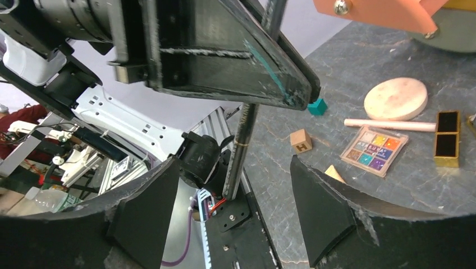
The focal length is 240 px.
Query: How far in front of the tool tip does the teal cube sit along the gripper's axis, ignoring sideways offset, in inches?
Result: 10.3 inches
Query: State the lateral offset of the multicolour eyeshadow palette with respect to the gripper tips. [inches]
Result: 8.1 inches right
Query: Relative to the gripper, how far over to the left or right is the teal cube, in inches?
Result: 6.1 inches right
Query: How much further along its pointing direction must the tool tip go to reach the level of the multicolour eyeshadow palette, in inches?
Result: 5.1 inches
